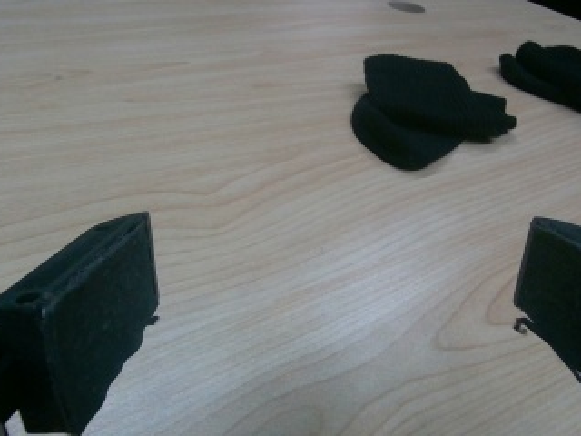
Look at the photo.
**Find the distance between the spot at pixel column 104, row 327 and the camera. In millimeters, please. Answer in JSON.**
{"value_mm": 71}

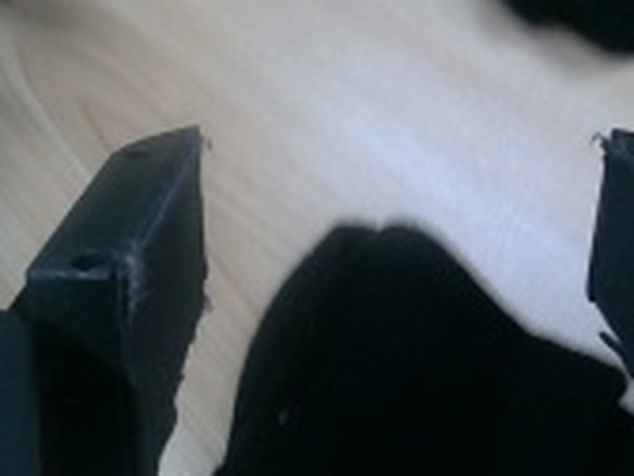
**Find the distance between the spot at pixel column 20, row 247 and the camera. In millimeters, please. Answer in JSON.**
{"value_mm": 208}

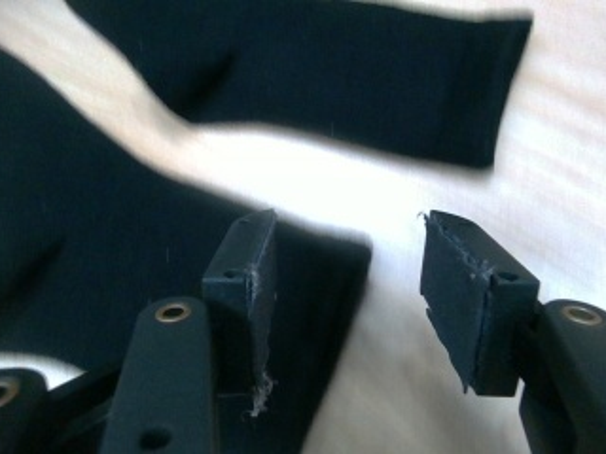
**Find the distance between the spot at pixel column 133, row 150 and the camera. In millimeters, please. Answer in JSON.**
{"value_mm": 170}

